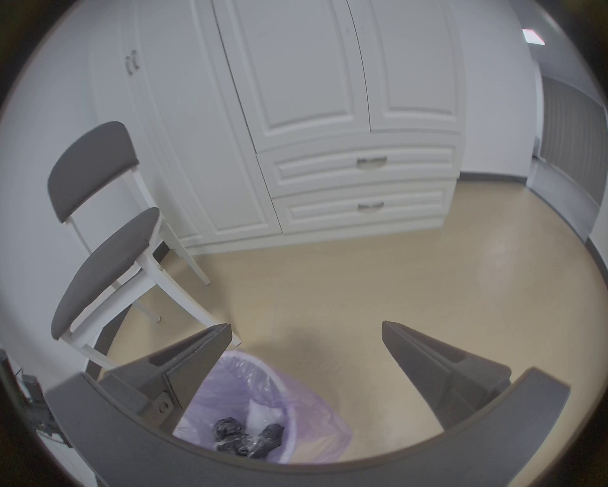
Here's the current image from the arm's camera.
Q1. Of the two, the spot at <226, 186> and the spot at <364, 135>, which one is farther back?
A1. The spot at <226, 186>

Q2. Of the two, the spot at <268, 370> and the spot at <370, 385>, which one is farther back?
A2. The spot at <370, 385>

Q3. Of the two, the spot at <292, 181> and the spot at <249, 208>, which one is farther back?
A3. The spot at <249, 208>

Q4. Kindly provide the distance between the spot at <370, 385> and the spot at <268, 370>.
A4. 0.302 m

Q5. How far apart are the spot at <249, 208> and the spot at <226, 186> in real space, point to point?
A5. 0.130 m

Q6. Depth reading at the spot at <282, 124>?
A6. 0.461 m

